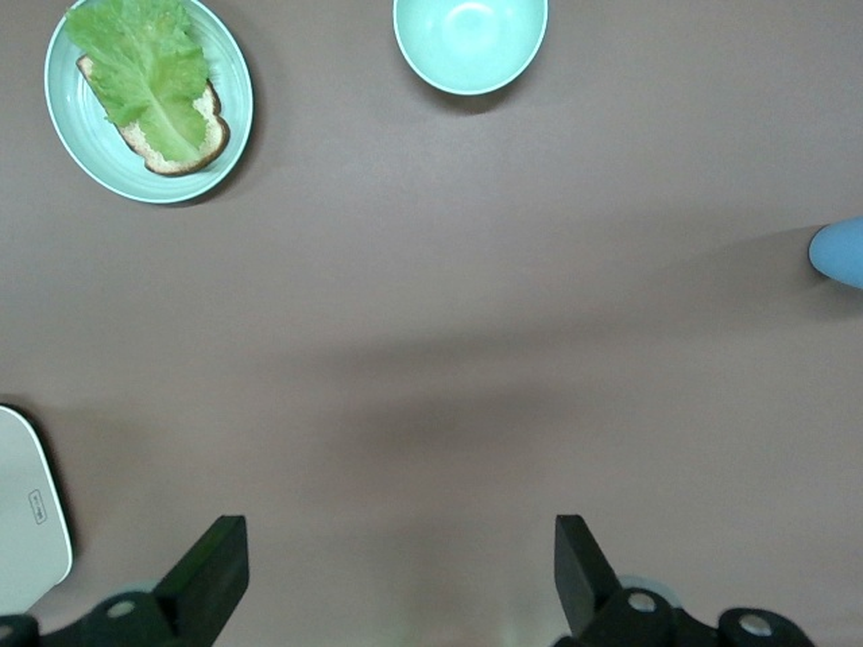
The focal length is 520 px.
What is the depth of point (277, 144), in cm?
52.4
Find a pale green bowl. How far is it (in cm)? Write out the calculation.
Location: (465, 46)
Edge pixels: (401, 47), (538, 47)
Apparent size = 538 − 401 = 137 px
Actual size ≈ 12.3 cm
Distance from the camera = focal length × actual size ÷ apparent size = 520 × 12.3 ÷ 137 = 46.7 cm
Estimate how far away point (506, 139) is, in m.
0.519
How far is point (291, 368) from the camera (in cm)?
57.3
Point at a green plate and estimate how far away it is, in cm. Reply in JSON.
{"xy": [91, 138], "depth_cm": 51.6}
